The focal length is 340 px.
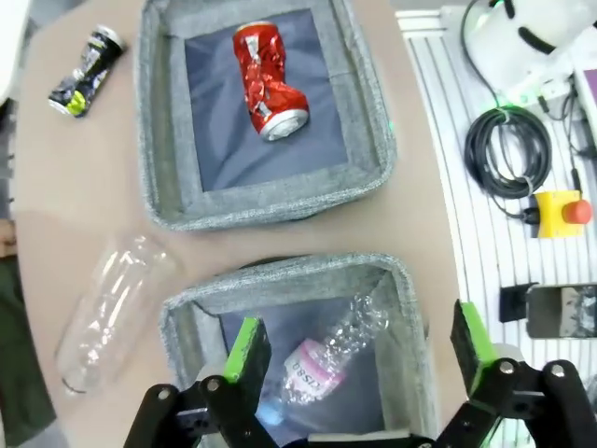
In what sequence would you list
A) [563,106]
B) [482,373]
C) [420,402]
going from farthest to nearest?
[563,106], [420,402], [482,373]

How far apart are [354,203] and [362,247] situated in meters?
0.048

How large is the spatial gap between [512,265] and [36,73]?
843 mm

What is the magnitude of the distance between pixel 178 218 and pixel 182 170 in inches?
2.85

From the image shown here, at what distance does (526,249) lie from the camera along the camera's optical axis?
0.468 m

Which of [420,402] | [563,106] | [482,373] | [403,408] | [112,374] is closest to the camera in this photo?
[482,373]

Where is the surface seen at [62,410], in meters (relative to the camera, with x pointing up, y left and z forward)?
(-0.276, 0.359, 0.371)

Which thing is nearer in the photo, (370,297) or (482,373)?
(482,373)

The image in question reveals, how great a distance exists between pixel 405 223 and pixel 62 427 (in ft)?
1.903

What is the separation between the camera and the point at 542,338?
38.0 cm

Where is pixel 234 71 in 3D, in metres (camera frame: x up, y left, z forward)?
(0.182, 0.074, 0.357)

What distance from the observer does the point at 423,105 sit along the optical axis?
34.5 centimetres

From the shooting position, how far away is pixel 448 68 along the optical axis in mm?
480

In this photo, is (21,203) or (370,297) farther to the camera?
(21,203)

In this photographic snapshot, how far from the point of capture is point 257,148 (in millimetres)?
353

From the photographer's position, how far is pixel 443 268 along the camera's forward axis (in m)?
0.342

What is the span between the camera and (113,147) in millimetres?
374

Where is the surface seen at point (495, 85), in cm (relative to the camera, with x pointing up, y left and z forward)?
(22.9, -31.5, 44.2)

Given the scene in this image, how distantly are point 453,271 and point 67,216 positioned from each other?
1.582ft

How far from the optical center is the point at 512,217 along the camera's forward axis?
1.546ft

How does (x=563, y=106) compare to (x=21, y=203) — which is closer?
(x=21, y=203)

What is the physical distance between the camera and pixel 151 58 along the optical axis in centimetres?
30.9
